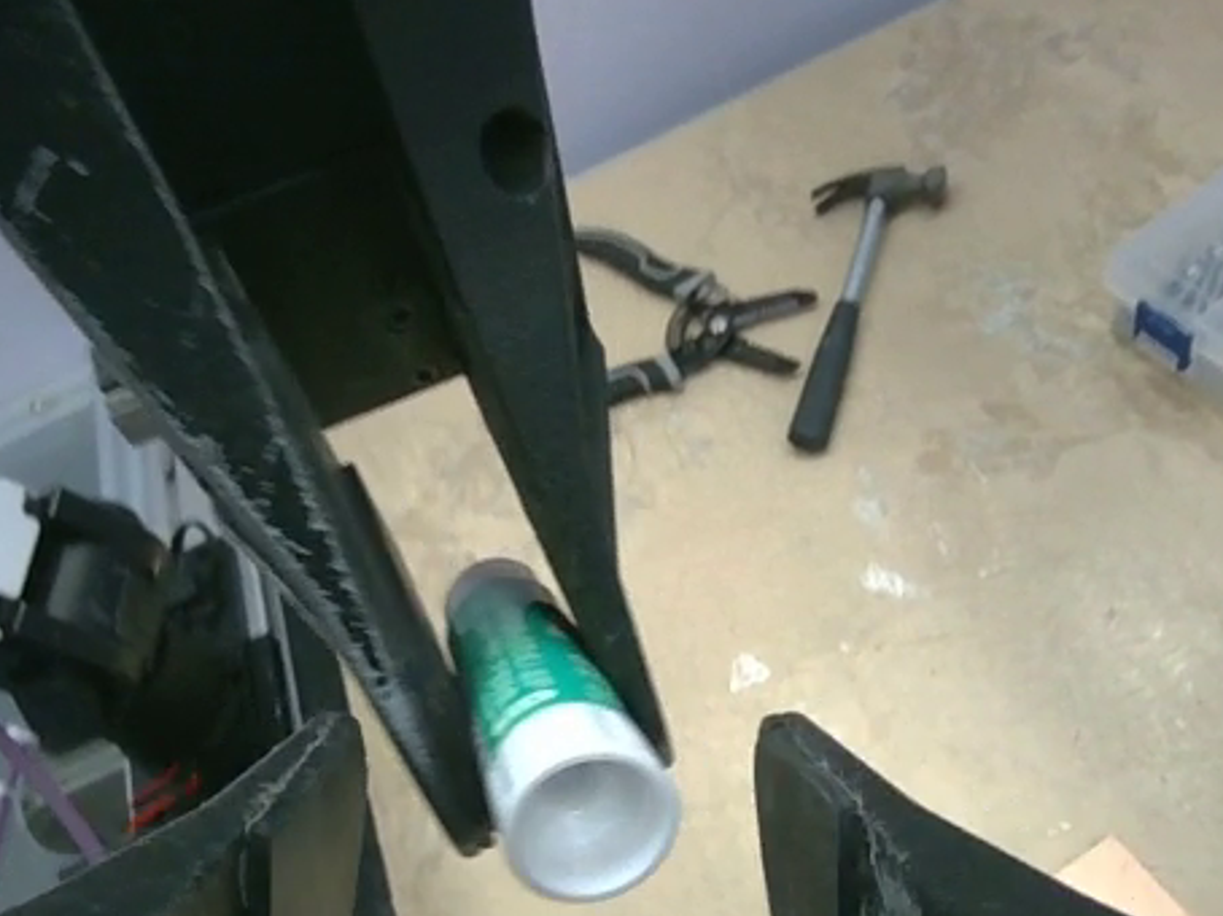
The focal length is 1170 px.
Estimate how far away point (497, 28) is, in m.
0.127
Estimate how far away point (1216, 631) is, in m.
0.444
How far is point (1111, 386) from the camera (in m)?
0.506
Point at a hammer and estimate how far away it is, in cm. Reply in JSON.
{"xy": [898, 189], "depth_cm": 58.1}
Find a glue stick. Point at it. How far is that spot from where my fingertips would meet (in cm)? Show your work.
Where the fingertips would meet: at (559, 819), depth ~ 14.8 cm
Glue stick: at (580, 785), depth ~ 12.8 cm
Forward = object depth - fingertip depth = 12.8 - 14.8 = -2.0 cm
Right of the fingertips ~ 0.3 cm
Down from the fingertips ~ -0.7 cm
Distance = sqrt(forward**2 + right**2 + down**2) = sqrt((-2.0)**2 + 0.3**2 + (-0.7)**2) = 2.1 cm
